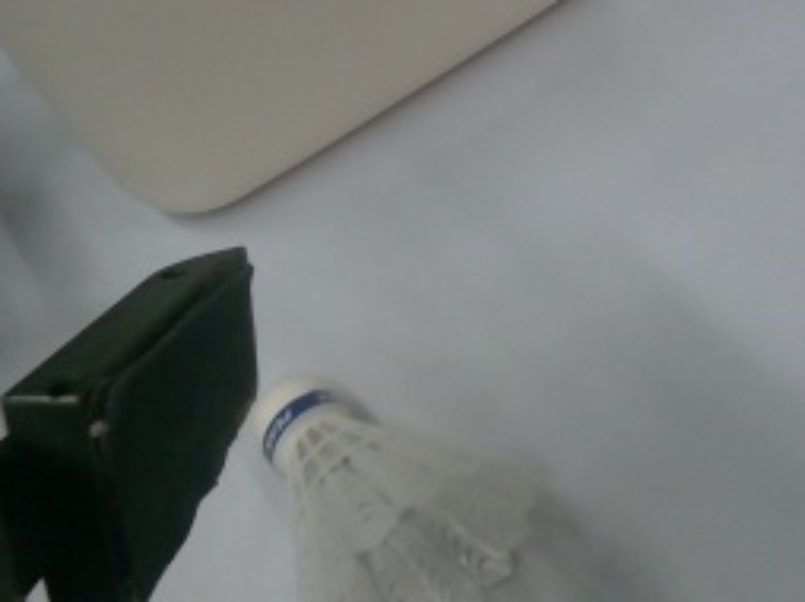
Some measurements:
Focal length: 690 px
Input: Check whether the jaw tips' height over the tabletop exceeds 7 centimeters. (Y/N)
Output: Y.
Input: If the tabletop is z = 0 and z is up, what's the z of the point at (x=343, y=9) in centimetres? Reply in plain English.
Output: It's 6.4 centimeters up.
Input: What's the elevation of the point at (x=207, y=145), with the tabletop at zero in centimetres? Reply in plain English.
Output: Its height is 4.0 centimeters.
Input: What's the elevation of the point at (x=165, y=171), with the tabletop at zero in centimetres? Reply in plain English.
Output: Its height is 3.5 centimeters.
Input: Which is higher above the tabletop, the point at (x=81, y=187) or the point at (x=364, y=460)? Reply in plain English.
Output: The point at (x=364, y=460) is higher.
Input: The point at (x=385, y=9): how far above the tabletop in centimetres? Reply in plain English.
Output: Its height is 5.5 centimeters.
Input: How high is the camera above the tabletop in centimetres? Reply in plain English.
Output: The camera is at 20.6 centimeters.
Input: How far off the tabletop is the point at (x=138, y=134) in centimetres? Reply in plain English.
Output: It's 5.4 centimeters up.
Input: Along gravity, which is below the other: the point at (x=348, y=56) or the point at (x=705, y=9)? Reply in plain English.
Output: The point at (x=705, y=9) is lower.
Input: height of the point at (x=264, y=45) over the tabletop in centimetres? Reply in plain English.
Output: It's 6.6 centimeters up.
